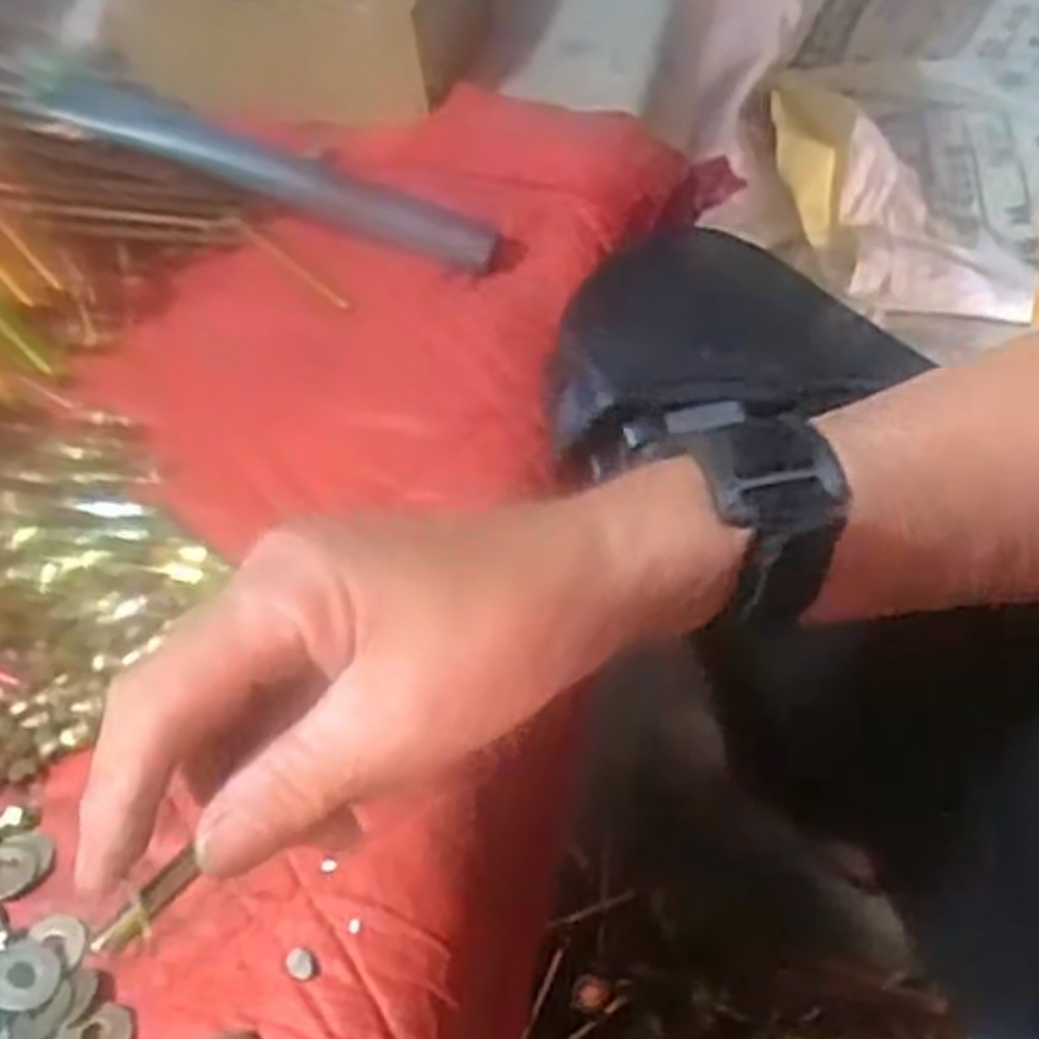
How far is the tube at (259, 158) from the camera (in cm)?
59.4
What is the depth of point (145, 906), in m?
0.268
